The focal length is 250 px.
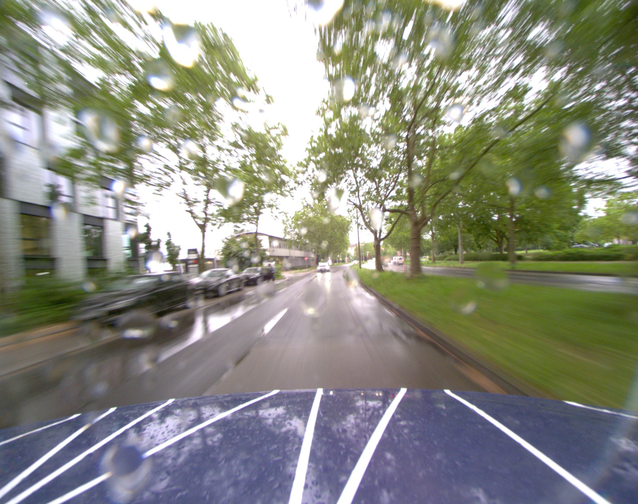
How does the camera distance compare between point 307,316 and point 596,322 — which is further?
point 307,316

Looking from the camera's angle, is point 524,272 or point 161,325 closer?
point 161,325

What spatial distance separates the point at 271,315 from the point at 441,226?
34.9 metres

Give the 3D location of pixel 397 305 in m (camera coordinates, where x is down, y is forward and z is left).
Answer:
(2.03, 9.21, -2.97)

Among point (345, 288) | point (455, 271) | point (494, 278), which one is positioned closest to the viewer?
point (345, 288)

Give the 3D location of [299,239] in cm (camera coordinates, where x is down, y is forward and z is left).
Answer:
(-272, 5459, 426)

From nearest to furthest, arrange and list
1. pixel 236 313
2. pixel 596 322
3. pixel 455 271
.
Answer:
pixel 596 322
pixel 236 313
pixel 455 271

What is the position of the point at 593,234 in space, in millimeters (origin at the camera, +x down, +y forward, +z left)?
(-2757, 40833, -45439)

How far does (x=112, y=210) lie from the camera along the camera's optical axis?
85.2 ft

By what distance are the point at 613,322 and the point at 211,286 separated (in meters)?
13.0

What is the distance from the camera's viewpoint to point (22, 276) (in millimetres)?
7866

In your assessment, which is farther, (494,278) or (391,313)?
(494,278)

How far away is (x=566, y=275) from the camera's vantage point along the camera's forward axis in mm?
16996

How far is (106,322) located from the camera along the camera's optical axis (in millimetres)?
6225

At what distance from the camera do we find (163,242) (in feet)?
71.4

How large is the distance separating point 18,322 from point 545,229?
43.1m

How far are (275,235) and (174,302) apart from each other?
2035 inches

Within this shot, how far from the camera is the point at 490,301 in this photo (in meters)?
8.79

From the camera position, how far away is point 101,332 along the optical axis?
623 cm

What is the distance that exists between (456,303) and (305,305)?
557 cm

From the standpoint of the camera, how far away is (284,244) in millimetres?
67332

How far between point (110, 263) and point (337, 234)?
39578 millimetres

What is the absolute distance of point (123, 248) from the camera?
23.3 meters
